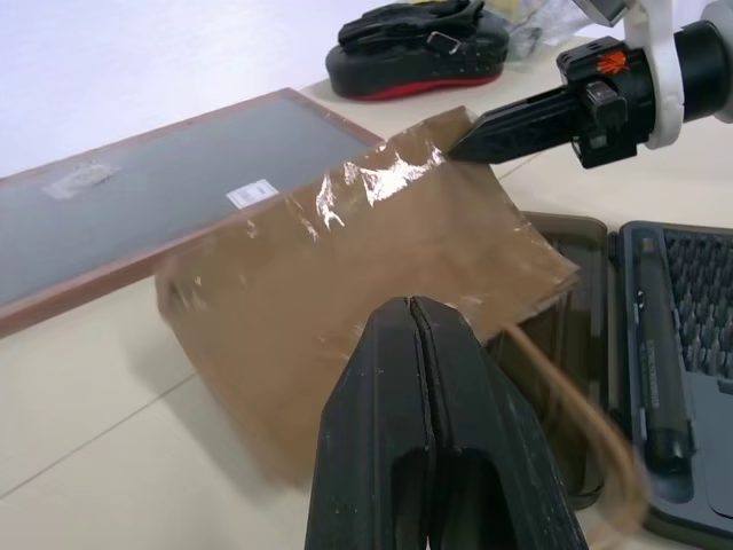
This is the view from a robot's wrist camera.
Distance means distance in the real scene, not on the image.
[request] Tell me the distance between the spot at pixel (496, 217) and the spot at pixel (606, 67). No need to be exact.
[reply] 10 centimeters.
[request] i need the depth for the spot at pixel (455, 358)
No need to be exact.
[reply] 7 centimeters.
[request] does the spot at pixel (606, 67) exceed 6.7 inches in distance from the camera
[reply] Yes.
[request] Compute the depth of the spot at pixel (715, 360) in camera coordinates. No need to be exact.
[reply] 22 centimeters.
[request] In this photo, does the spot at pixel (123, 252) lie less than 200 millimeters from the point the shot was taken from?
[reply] No.
